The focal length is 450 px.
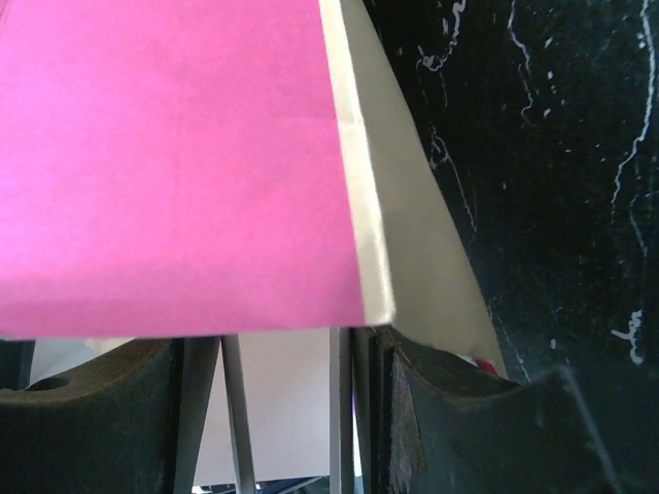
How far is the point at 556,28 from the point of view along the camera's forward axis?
0.107 meters

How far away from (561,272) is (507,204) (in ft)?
0.088

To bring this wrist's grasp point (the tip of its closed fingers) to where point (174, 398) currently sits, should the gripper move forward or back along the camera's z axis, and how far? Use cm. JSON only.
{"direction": "back", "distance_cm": 5.4}

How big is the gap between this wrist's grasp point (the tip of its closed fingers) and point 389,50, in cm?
11.1

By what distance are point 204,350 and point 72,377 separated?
50mm

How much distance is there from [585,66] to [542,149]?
2.5 cm

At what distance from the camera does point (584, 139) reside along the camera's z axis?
0.359 ft

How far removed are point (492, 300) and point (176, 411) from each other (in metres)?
0.121

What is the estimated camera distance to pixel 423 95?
16.9 centimetres

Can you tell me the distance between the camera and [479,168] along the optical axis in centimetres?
15.2

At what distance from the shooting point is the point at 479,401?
1.82 inches

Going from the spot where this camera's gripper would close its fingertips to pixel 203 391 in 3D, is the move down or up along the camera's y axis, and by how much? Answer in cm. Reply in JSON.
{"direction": "down", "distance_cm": 2.3}

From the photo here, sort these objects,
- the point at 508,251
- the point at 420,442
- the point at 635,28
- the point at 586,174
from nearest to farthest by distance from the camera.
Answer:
the point at 420,442 → the point at 635,28 → the point at 586,174 → the point at 508,251

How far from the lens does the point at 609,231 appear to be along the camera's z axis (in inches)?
4.37

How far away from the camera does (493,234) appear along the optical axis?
0.156 meters

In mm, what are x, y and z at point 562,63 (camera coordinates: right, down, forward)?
(55, -44, 108)

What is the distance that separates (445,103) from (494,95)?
0.026 m

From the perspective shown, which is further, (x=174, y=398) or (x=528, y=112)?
(x=528, y=112)

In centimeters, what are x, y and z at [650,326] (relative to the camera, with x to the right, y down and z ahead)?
(7.6, 1.9, 10.9)

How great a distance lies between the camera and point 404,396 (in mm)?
79

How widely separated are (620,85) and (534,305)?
7.3 cm

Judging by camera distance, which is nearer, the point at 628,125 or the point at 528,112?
the point at 628,125

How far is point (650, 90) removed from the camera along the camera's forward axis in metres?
0.091

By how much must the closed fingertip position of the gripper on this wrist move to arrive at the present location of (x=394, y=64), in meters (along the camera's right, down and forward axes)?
(0.041, -0.092, 0.032)

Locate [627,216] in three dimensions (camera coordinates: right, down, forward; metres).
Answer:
(0.068, -0.007, 0.105)

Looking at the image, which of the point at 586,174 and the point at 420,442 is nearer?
the point at 420,442

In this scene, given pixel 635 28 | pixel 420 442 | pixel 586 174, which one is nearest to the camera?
pixel 420 442
